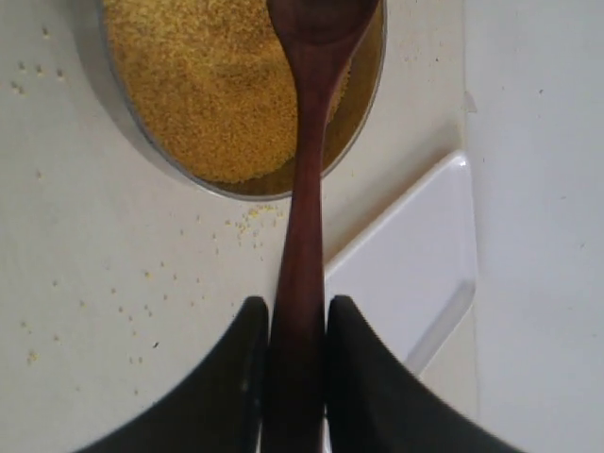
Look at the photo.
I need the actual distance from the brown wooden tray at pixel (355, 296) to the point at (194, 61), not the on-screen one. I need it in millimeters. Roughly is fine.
Can't see any brown wooden tray

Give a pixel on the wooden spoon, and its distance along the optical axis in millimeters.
(304, 189), 108 millimeters

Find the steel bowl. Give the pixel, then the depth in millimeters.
(355, 102), 231 millimeters

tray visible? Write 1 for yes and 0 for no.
1

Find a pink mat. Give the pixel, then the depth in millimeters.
Not visible

